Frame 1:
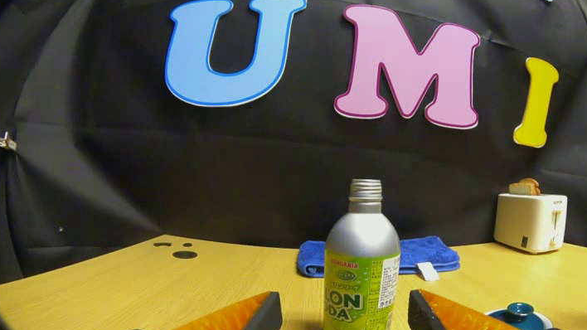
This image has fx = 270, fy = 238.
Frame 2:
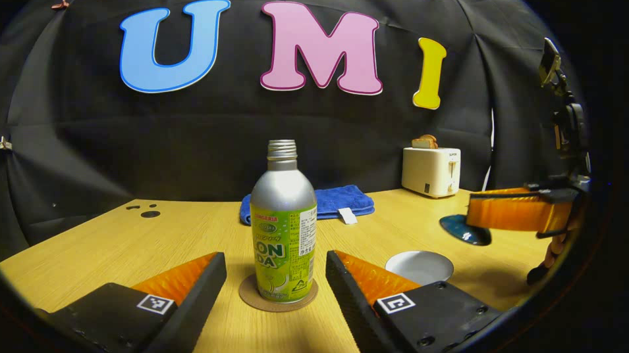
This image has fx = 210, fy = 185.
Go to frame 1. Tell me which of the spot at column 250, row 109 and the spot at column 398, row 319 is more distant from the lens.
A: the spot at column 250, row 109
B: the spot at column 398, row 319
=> A
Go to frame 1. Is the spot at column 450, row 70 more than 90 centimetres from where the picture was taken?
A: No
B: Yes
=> A
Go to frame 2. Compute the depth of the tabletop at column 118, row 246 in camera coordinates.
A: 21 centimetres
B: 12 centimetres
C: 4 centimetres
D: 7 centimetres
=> A
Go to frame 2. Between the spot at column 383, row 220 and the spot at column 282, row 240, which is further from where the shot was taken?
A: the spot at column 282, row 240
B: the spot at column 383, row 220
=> B
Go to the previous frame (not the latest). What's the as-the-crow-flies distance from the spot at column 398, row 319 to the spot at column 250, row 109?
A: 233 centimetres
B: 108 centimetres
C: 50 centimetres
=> C
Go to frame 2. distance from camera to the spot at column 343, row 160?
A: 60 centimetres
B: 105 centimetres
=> A
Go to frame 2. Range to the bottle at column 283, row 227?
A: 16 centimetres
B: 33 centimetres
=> A
